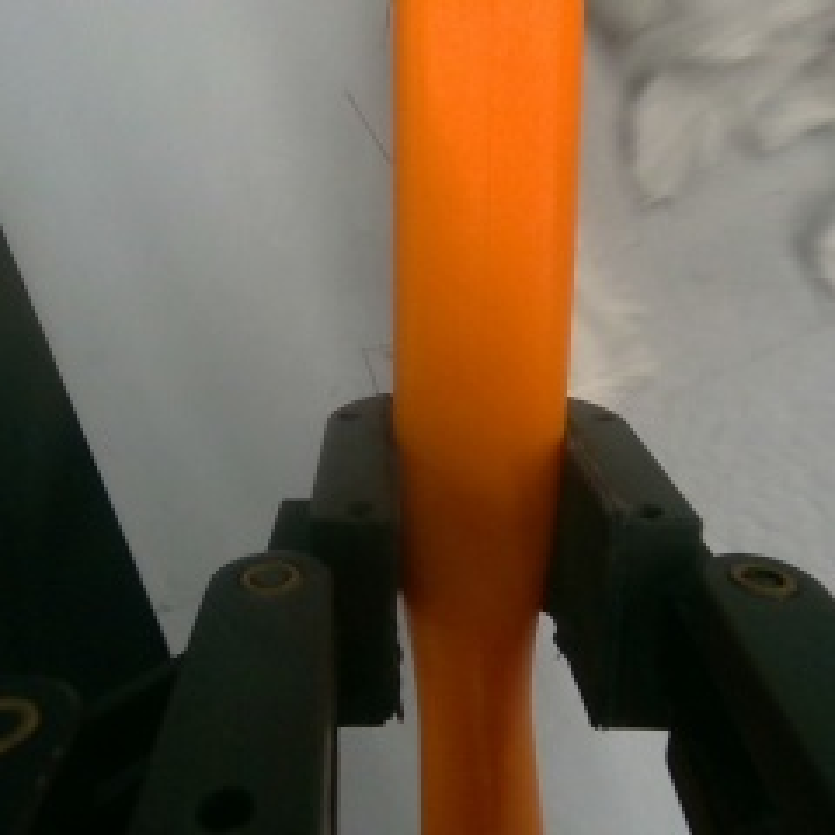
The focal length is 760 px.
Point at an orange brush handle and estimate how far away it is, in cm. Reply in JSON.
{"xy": [488, 71], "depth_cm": 8.2}
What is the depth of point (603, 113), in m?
0.170
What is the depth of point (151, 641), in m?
0.198
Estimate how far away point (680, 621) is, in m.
0.075
